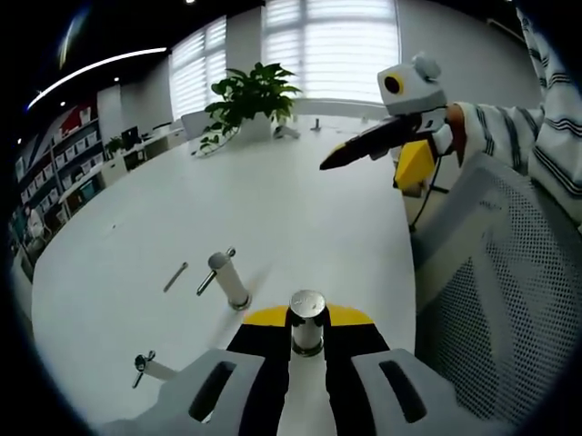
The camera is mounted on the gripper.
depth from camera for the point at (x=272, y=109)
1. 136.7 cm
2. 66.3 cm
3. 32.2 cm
2
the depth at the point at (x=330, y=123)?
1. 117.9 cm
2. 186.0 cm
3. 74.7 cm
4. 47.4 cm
1
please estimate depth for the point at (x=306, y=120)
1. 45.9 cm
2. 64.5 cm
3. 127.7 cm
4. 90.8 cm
3
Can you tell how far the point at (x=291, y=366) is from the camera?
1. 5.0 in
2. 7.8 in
1
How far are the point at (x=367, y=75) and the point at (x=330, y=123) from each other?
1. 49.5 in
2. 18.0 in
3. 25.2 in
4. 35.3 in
1
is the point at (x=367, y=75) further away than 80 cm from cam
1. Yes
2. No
1
